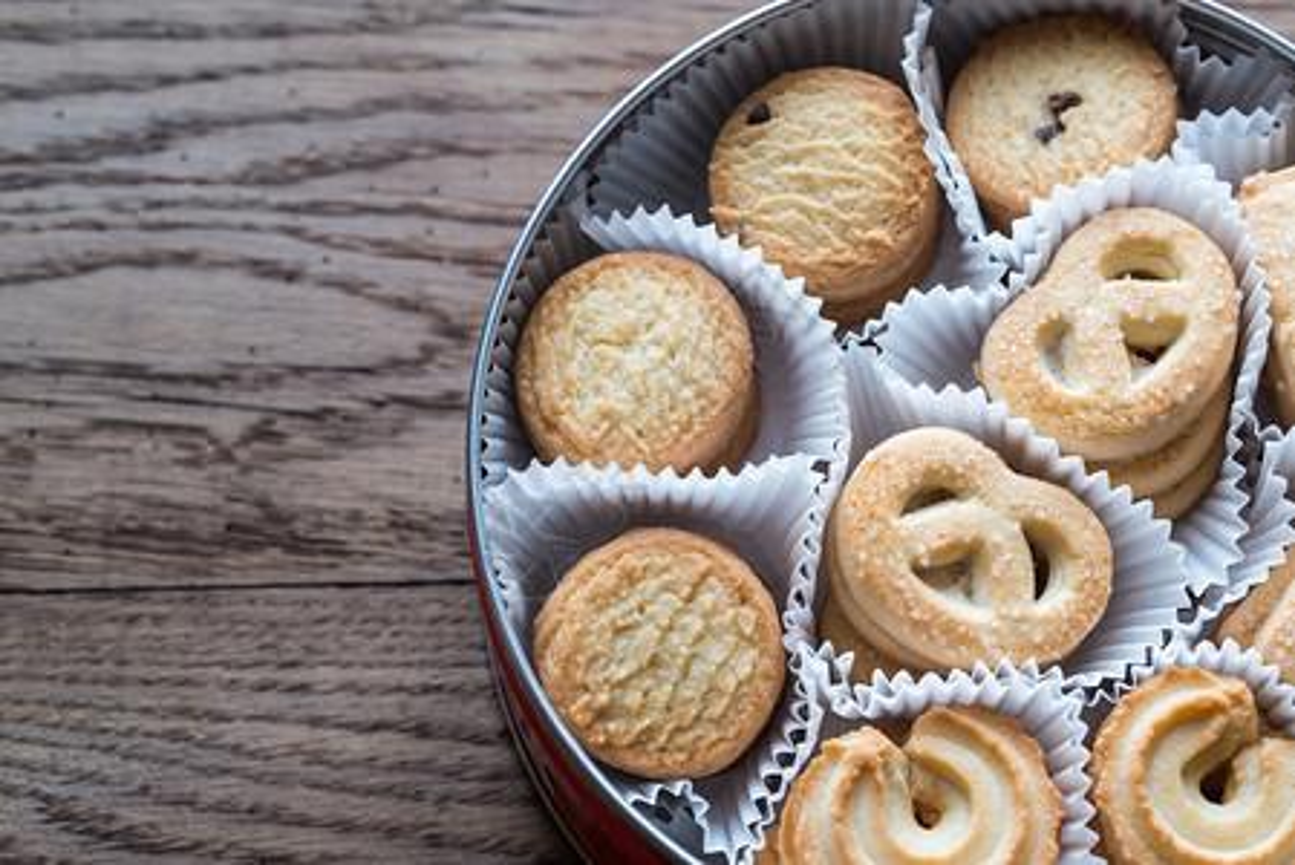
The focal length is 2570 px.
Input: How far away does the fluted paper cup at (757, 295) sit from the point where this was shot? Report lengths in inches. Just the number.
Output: 19.5
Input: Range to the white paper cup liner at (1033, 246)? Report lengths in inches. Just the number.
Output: 19.1
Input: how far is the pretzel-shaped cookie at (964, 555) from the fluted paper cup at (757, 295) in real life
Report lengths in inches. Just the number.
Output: 2.8
